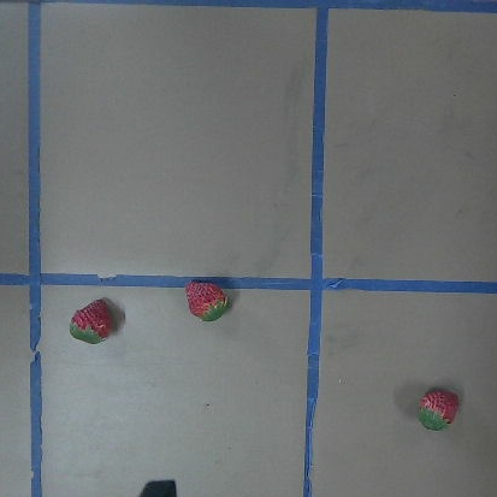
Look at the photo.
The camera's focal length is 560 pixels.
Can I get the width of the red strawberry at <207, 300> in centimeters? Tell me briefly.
Maybe 3.3 centimeters.
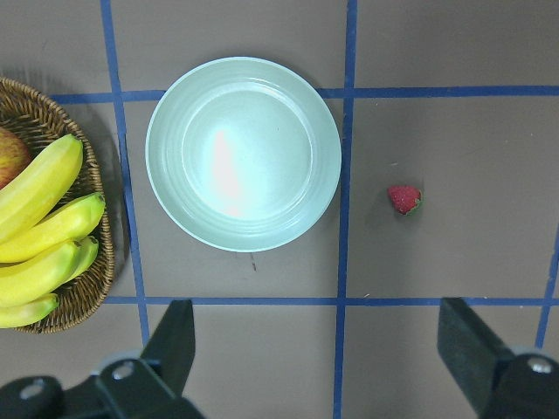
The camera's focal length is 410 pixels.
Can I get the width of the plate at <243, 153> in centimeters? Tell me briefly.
Maybe 19.6 centimeters.
